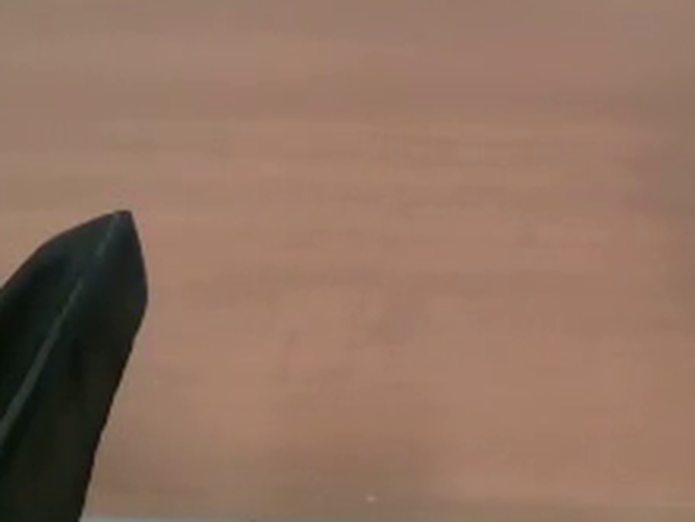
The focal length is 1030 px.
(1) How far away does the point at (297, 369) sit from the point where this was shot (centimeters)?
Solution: 43.0 cm
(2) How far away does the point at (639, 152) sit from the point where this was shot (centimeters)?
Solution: 52.2 cm
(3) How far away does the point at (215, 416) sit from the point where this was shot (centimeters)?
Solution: 41.5 cm
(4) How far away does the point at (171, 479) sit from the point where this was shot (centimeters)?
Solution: 39.4 cm
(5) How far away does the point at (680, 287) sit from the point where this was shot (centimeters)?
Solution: 44.8 cm
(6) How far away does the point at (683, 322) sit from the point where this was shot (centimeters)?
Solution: 43.2 cm
